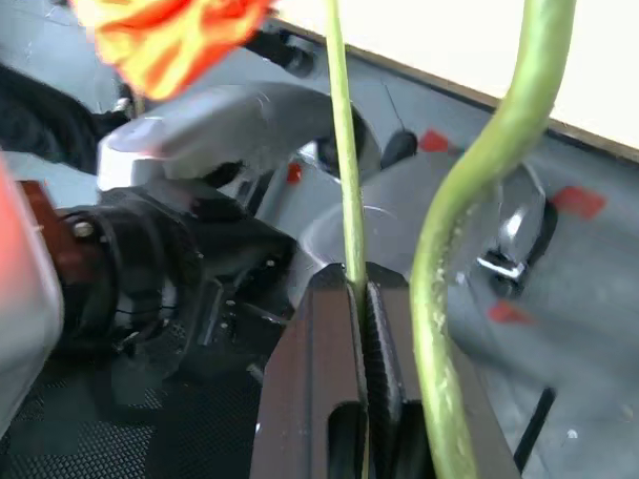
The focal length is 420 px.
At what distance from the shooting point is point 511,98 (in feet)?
0.175

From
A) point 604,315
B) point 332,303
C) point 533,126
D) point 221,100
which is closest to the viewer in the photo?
point 533,126

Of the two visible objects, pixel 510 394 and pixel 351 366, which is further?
pixel 510 394

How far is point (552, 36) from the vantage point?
5.1 centimetres

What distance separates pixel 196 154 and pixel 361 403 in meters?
0.345

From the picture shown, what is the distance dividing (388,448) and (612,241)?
0.790 m

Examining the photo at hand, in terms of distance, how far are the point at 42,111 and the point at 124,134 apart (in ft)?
2.478

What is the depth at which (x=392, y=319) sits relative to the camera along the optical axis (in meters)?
0.071

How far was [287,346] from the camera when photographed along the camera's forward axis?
0.070m

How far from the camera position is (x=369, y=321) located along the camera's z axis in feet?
0.251

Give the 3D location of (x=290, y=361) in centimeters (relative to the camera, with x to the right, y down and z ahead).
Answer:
(-0.5, 2.0, 6.7)

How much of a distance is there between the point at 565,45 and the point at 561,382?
2.798ft

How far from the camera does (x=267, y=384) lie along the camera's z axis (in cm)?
6.6

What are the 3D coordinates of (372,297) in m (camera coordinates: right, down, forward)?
(0.010, 0.011, 0.077)

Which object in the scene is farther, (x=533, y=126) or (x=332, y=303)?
(x=332, y=303)

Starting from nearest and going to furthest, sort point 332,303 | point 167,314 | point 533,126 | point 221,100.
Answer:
point 533,126, point 332,303, point 167,314, point 221,100

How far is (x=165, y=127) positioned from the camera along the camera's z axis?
1.201 ft

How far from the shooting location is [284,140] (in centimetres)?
45.3

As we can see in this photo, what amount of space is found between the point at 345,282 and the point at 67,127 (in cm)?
109.0

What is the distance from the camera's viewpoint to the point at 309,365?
0.064 meters

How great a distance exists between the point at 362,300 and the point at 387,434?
2.7 centimetres

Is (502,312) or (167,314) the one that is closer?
(167,314)

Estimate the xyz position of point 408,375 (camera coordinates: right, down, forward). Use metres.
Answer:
(0.013, 0.020, 0.062)
